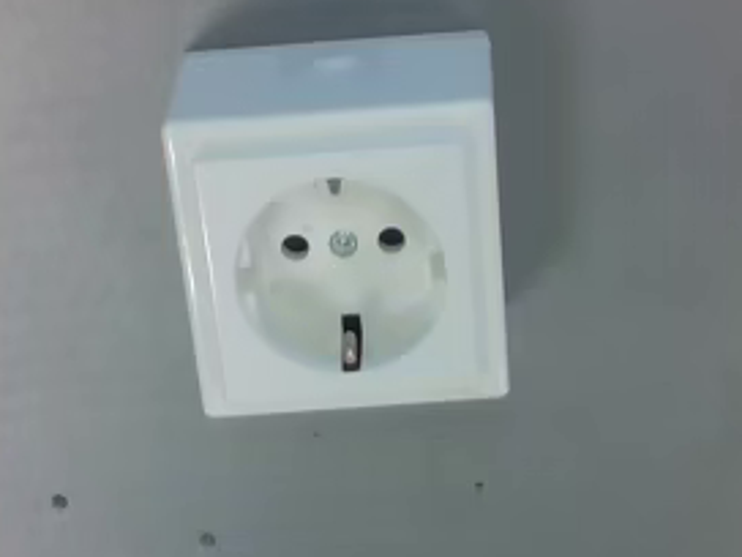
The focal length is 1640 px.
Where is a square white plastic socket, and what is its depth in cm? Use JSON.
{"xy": [331, 165], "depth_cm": 29.8}
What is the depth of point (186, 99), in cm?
31.1
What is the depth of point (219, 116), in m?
0.301
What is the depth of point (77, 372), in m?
0.374
